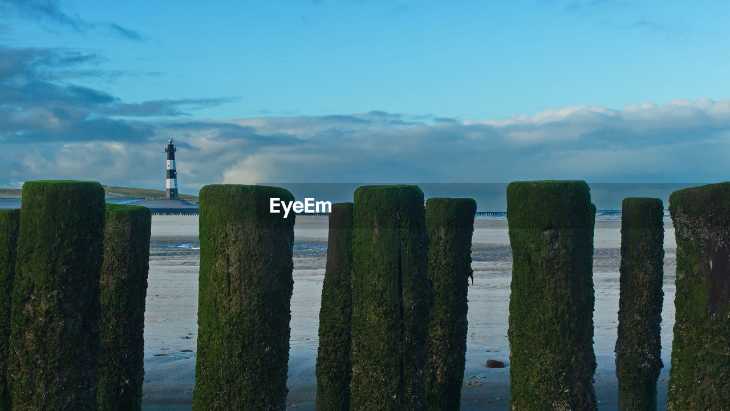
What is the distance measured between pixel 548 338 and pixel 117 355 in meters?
5.35

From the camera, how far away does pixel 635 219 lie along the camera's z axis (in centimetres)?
983

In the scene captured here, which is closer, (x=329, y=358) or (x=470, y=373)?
(x=329, y=358)

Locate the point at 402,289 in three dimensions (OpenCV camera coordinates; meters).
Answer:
(0.42, 0.94, 7.61)

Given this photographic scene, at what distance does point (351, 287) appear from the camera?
877 cm

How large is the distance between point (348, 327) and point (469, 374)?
4412 millimetres

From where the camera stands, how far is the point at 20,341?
730cm

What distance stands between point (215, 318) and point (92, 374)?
1.64m

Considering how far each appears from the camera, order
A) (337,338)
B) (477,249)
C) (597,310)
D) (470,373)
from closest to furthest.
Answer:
(337,338), (470,373), (597,310), (477,249)

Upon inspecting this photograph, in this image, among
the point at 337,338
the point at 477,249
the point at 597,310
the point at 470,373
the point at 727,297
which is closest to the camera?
the point at 727,297

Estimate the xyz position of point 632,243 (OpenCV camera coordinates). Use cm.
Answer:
(382, 54, 977)

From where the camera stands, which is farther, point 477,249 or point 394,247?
point 477,249

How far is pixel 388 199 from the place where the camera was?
298 inches

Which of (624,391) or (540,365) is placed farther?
(624,391)

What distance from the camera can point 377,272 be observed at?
299 inches

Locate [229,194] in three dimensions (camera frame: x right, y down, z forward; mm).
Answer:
(-1395, -112, 7027)

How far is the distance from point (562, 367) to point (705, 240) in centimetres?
202

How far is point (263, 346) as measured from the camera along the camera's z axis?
23.0ft

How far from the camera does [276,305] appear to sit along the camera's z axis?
704 cm

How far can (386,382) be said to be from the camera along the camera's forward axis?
7570 mm

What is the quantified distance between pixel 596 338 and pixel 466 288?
7957 mm

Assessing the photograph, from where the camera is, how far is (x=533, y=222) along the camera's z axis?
296 inches

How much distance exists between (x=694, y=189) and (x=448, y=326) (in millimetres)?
4051
